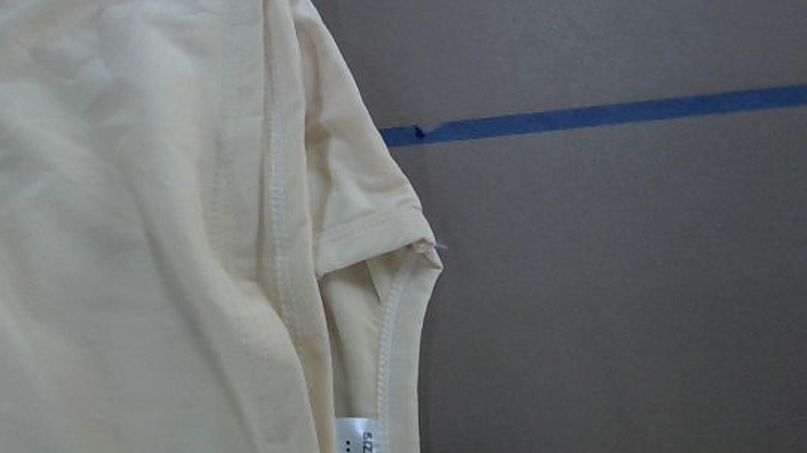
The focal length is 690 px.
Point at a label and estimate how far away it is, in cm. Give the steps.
Location: (356, 434)
Opposite edges: (336, 447), (378, 447)
Apparent size = 378 - 336 = 42 px
Real size ≈ 1.6 cm
Distance = focal length · real size / apparent size = 690 · 1.6 / 42 = 26.3 cm
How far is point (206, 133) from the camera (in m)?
0.32
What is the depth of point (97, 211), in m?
0.31
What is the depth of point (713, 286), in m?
0.27
